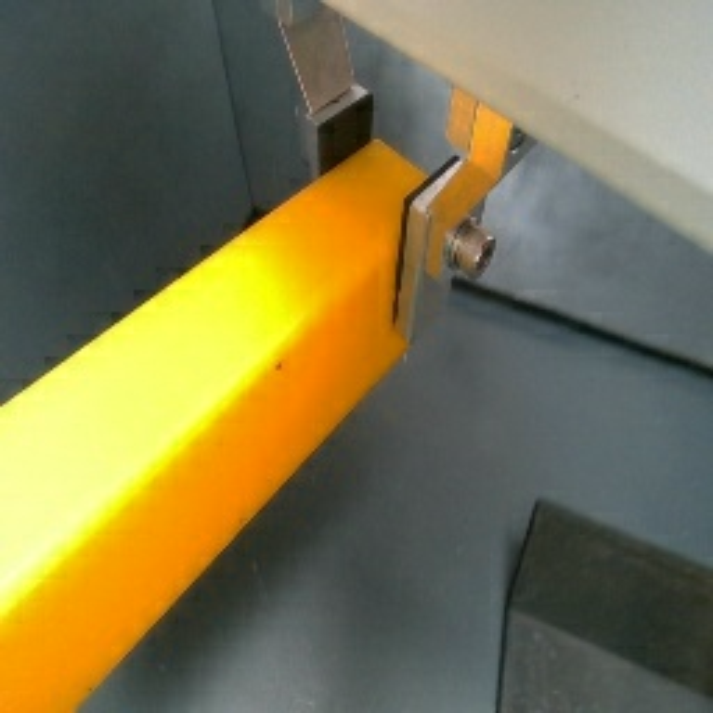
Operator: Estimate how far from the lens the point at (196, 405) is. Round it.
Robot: 4 inches
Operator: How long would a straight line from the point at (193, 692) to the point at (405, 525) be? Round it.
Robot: 4 inches
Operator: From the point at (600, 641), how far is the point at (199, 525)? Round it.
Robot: 7 inches
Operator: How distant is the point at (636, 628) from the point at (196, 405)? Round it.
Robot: 8 inches
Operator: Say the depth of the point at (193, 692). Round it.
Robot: 7 inches
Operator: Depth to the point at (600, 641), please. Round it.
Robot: 8 inches
